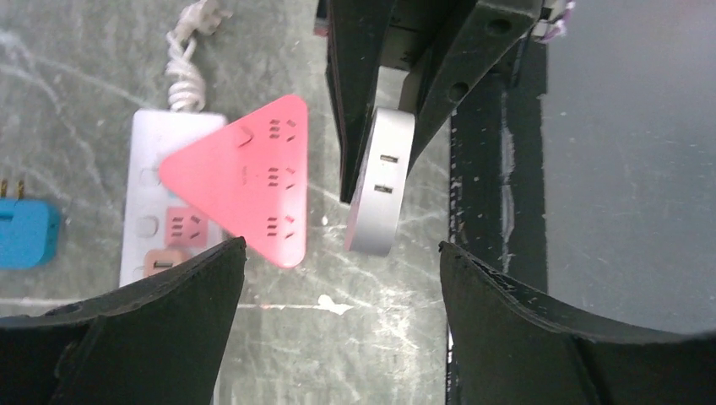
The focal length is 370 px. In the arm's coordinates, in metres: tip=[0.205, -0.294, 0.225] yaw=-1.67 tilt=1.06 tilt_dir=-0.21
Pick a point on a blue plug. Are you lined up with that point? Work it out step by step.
Blue plug: pixel (30, 218)
Where the gripper would land if lowered straight down: (342, 247)
Offset right in the picture ≈ -0.233 m
Offset up in the picture ≈ 0.027 m
Picture right, in the arm's axes = (cos(yaw), sin(yaw)) = (cos(-1.67), sin(-1.67)) = (-0.099, -0.995)
Picture up, in the arm's axes = (-sin(yaw), cos(yaw)) = (0.995, -0.099)
Move = offset right × picture right + offset up × picture up = -0.233 × (-0.099, -0.995) + 0.027 × (0.995, -0.099) = (0.050, 0.229) m
New position = tip + move = (0.205, -0.294) + (0.050, 0.229) = (0.255, -0.065) m
Distance to move = √(0.050² + 0.229²) = 0.234 m
Lined up (within 0.02 m)? 0.234 ≥ 0.02, so no
